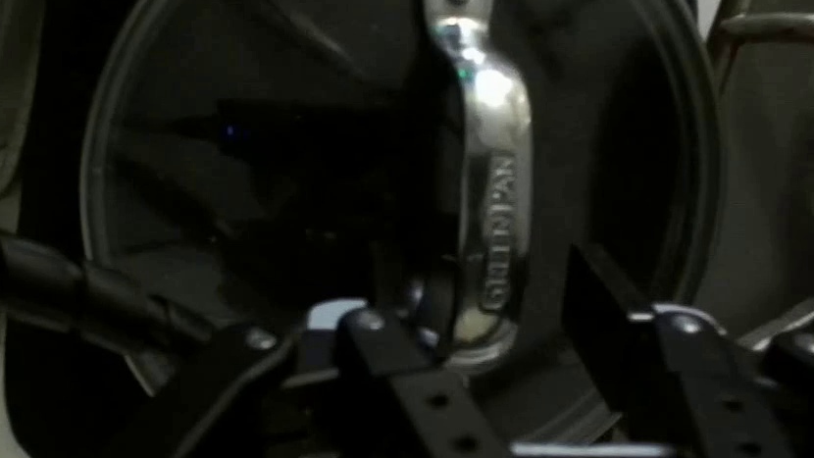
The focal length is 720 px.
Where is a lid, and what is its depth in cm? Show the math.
Pixel: (272, 155)
Endpoints: (107, 65), (713, 130)
Span in the image = sqrt((713 - 107)^2 + (130 - 65)^2) = 609 px
True span: about 16.6 cm
Depth = focal length * true span / span in the image = 720 * 16.6 / 609 = 19.6 cm
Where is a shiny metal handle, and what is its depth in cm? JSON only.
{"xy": [494, 217], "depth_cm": 15.9}
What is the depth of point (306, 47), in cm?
18.6
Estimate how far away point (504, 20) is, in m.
0.193
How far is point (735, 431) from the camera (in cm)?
9.2
